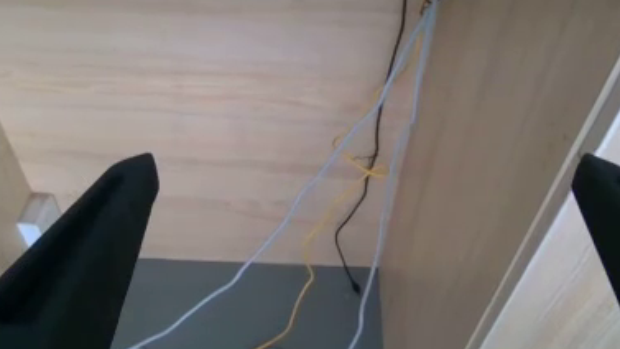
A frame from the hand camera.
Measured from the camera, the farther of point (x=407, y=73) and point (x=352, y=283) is point (x=352, y=283).
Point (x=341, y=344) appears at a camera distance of one hundred thirteen centimetres.
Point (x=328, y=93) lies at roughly ninety-four centimetres from the camera.
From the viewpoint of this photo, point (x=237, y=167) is one hundred seven centimetres away.
